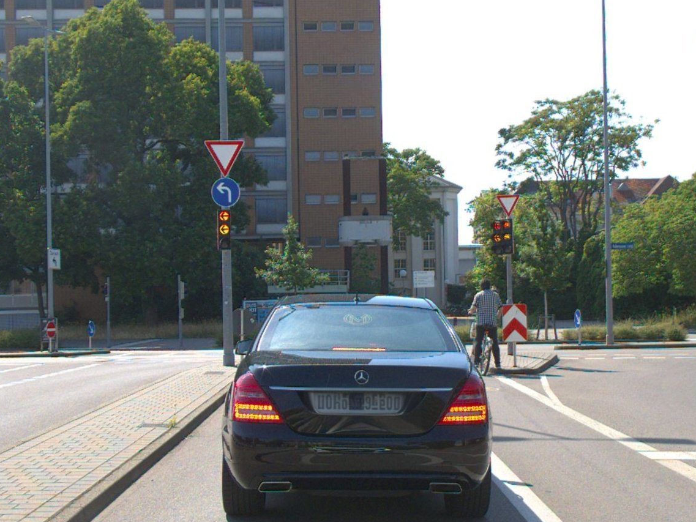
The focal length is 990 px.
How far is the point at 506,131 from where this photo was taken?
76.0 m

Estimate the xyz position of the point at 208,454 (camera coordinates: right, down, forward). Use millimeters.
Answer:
(-1353, 1791, 9555)

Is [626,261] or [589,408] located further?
[626,261]

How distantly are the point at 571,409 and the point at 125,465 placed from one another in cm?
738

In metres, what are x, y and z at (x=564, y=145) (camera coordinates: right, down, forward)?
(16.06, -8.17, 73.67)

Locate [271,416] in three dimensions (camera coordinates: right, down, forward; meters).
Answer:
(-0.46, 0.90, 5.98)

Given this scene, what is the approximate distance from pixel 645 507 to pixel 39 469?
482cm

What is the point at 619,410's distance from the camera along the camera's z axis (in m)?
13.6

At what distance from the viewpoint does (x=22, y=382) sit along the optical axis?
65.8ft

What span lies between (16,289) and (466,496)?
71.9 m

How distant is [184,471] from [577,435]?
190 inches

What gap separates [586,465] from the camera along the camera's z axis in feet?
29.9

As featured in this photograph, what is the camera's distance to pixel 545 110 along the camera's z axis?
243ft

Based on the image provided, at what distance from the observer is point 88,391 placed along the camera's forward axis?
1648 centimetres

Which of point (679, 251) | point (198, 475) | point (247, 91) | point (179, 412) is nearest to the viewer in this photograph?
point (198, 475)

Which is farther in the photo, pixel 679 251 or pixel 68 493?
pixel 679 251

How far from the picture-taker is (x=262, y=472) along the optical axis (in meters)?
5.88

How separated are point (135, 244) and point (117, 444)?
50.4 meters

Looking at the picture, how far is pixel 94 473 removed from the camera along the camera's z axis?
306 inches

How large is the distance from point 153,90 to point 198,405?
5305 centimetres

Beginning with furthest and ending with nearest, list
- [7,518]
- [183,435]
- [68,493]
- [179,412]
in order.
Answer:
[179,412], [183,435], [68,493], [7,518]

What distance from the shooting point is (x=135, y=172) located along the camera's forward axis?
5757 centimetres

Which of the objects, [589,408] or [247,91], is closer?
[589,408]
